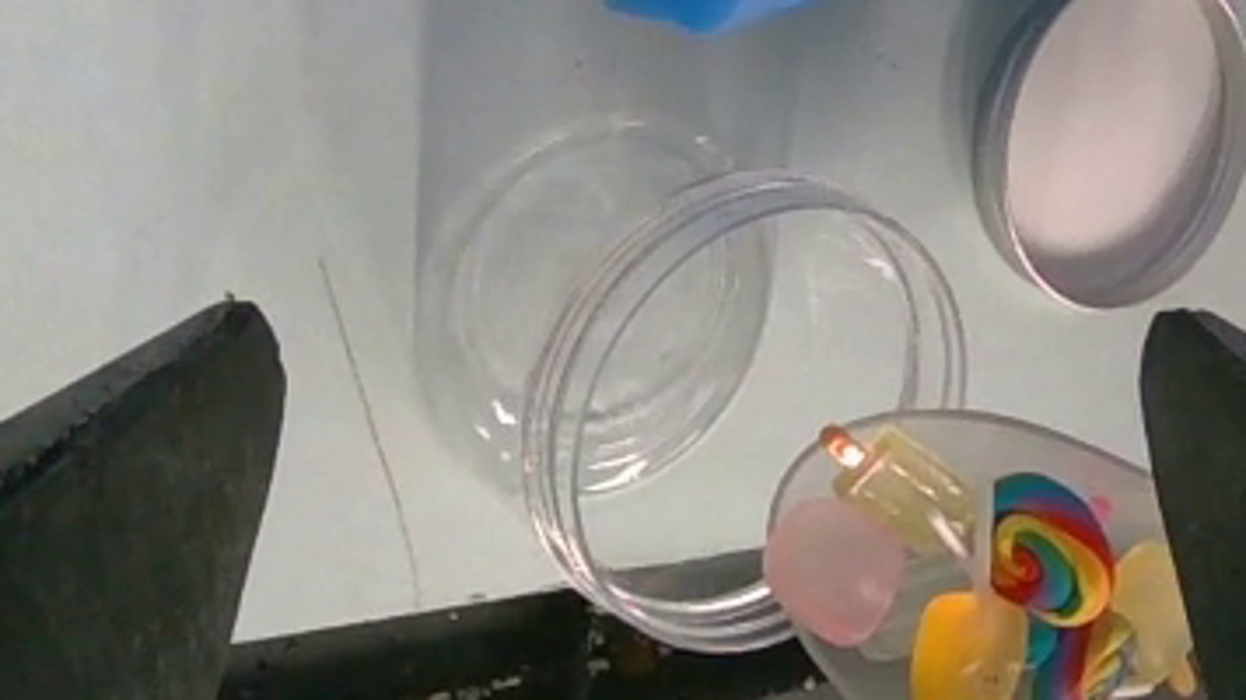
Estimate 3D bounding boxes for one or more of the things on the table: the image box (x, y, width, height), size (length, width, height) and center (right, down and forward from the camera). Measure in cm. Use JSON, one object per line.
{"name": "clear plastic jar", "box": [416, 122, 550, 532], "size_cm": [10.9, 10.0, 5.0], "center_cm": [2.5, 0.5, 29.8]}

